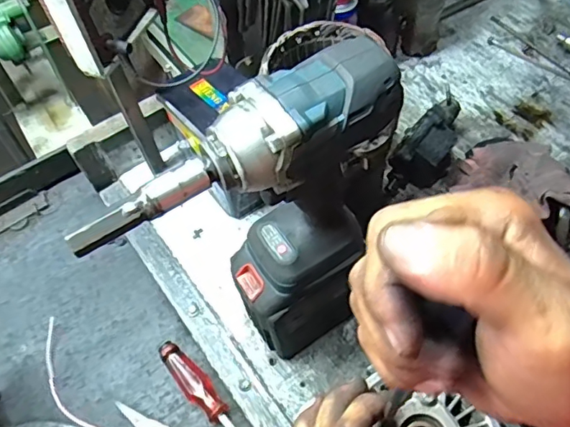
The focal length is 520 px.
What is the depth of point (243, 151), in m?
0.356
